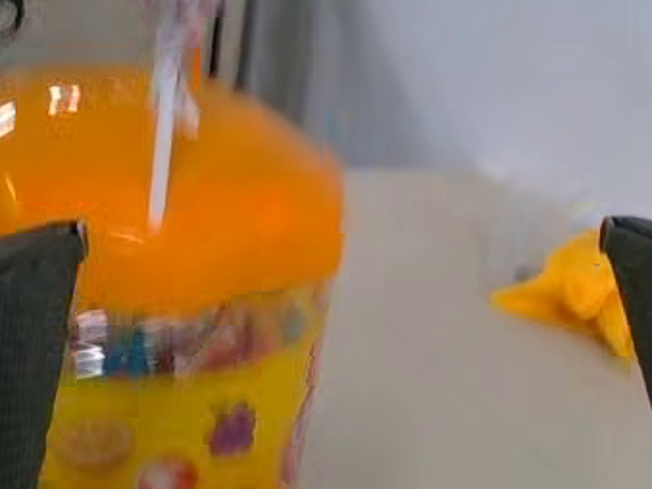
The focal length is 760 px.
Relative to the camera, the spot at (168,443) sits at a depth of 19.9 centimetres.
The spot at (110,337) lies at roughly 18.3 centimetres from the camera.
The spot at (33,461) has a depth from the camera of 8.5 centimetres.
Between the spot at (249,418) and the spot at (214,488), the distance is 2.2 centimetres.
Relative to the camera, the spot at (189,418) sits at a depth of 19.8 centimetres.
Going straight from the spot at (27,168) to the spot at (33,461) covers 11.4 centimetres.
Of the spot at (27,168) and the spot at (249,418), nearest the camera position is the spot at (27,168).
Measured in 3D, the distance from the spot at (110,337) to the spot at (189,418) is 3.2 centimetres.
